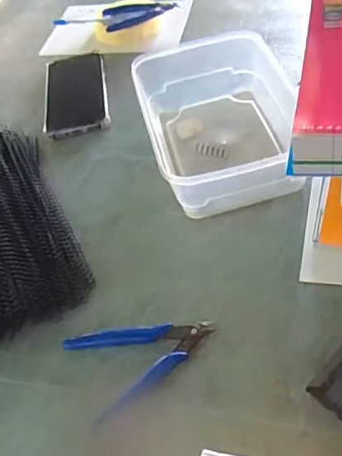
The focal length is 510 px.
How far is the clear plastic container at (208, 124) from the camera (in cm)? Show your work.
Edge pixels: (200, 39), (247, 206)
Physical size parallel to the image plane: about 19.0 cm
Apparent size = sqrt((247 - 200)^2 + (206 - 39)^2) = 173 px
Depth = focal length * physical size / apparent size = 510 * 19.0 / 173 = 56.0 cm
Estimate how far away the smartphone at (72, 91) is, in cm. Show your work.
Edge pixels: (76, 55), (75, 134)
Physical size parallel to the image plane: about 10.3 cm
Apparent size = sqrt((76 - 75)^2 + (134 - 55)^2) = 79 px
Depth = focal length * physical size / apparent size = 510 * 10.3 / 79 = 66.5 cm
